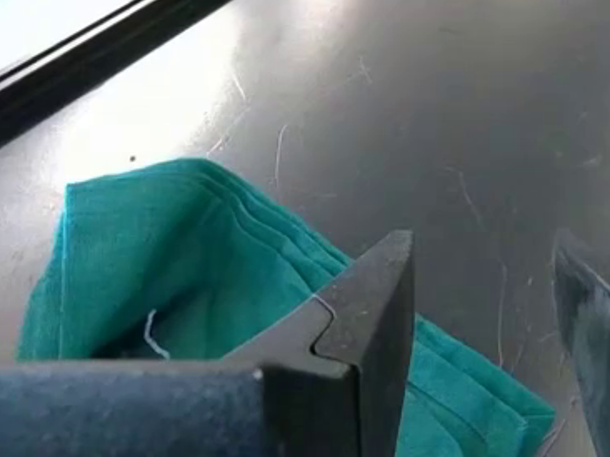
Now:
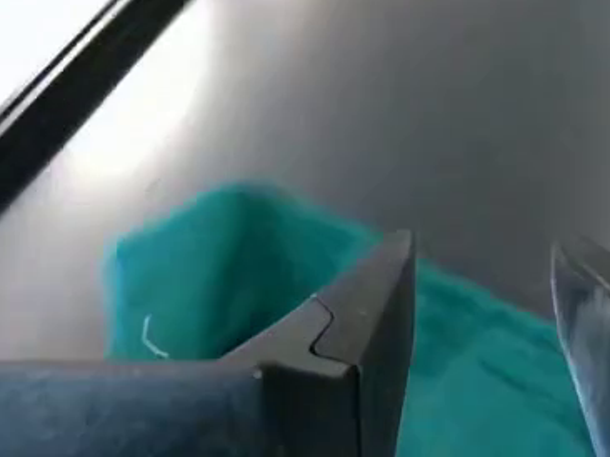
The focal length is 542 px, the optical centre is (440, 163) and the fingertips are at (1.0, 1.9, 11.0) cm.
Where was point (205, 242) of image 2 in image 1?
[154, 209]
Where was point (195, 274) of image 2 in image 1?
[138, 233]
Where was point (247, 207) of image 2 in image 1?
[202, 182]
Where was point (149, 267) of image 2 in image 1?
[94, 219]
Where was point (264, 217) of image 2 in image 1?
[217, 194]
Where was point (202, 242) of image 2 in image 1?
[151, 208]
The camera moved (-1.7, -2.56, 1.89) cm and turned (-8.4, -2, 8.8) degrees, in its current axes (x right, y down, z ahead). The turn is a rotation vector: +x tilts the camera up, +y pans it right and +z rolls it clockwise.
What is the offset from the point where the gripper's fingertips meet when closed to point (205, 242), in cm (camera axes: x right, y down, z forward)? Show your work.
Match in image 1: (154, 209)
Lens distortion: small
With the camera's turn undone = (154, 209) rotated by (8.4, 2, -8.8) degrees = (184, 170)
Disparity in y = 170 - 242 = -72 px
Pixels from centre = 170 - 163 = 7 px
Depth = (focal length * move down - pixels from centre * move ahead) / disparity = (542 * (-2.56) - 7 * 1.89) / (-72) = (-1387.52 - 13.23) / (-72) = -1400.75 / (-72) = 19.5 cm
Right of the camera = (x - centre x) * depth / focal length = (205 - 440) * 19.5 / 542 = -8.5 cm
Down from the camera = (y - centre y) * depth / focal length = (242 - 163) * 19.5 / 542 = 2.8 cm
From the fingertips = (right, down, depth) - fingertips = (-8.5, 2.8, 19.5) - (1.0, 1.9, 11.0) = (-9.5, 0.9, 8.5) cm
Between the fingers? no
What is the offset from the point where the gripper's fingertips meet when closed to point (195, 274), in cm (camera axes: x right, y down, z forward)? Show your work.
Match in image 1: (138, 233)
Lens distortion: small
With the camera's turn undone = (138, 233) rotated by (8.4, 2, -8.8) degrees = (174, 195)
Disparity in y = 195 - 274 = -79 px
Pixels from centre = 195 - 163 = 32 px
Depth = (focal length * move down - pixels from centre * move ahead) / disparity = (542 * (-2.56) - 32 * 1.89) / (-79) = (-1387.52 - 60.48) / (-79) = -1448 / (-79) = 18.3 cm
Right of the camera = (x - centre x) * depth / focal length = (195 - 440) * 18.3 / 542 = -8.3 cm
Down from the camera = (y - centre y) * depth / focal length = (274 - 163) * 18.3 / 542 = 3.7 cm
From the fingertips = (right, down, depth) - fingertips = (-8.3, 3.7, 18.3) - (1.0, 1.9, 11.0) = (-9.3, 1.8, 7.3) cm
Between the fingers? no
